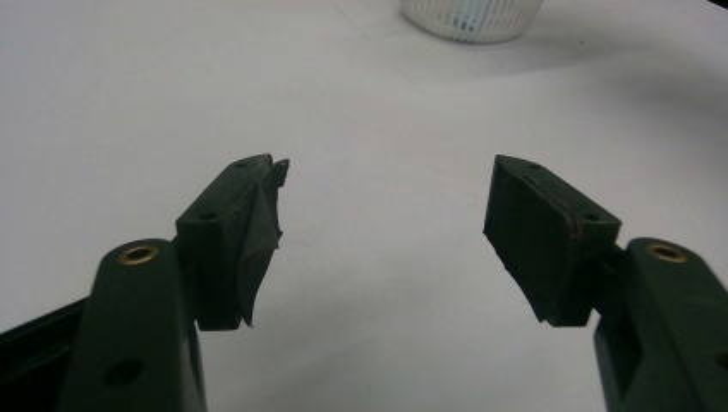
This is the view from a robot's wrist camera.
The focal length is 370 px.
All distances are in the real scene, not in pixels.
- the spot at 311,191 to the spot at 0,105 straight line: 171 mm
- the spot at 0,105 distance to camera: 195 mm
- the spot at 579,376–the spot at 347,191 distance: 125 mm
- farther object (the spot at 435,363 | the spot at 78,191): the spot at 78,191
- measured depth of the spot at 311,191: 185 mm
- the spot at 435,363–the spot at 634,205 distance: 160 mm
